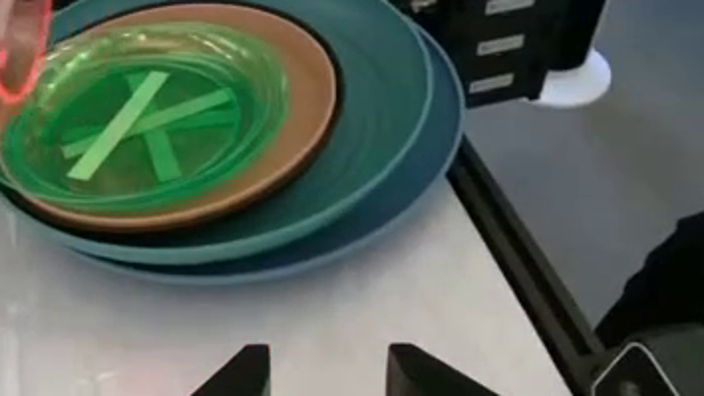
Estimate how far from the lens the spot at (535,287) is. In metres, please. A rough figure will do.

0.31

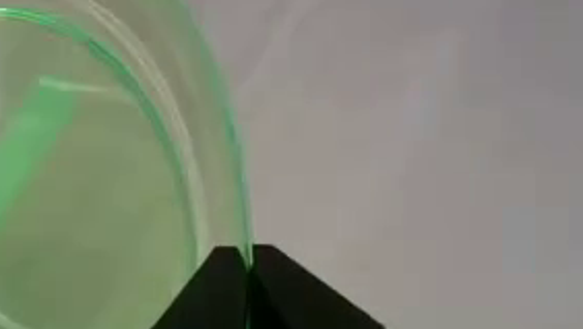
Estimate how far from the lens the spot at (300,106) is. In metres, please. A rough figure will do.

0.20

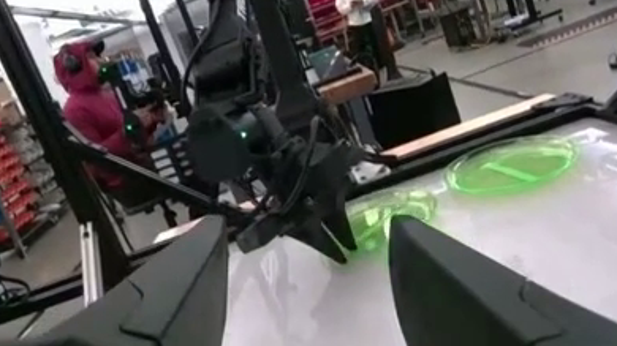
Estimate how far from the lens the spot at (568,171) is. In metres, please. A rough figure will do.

0.60

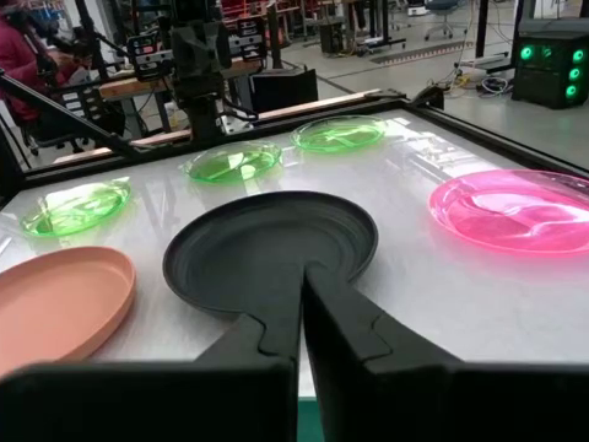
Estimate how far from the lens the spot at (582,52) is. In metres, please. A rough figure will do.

2.89

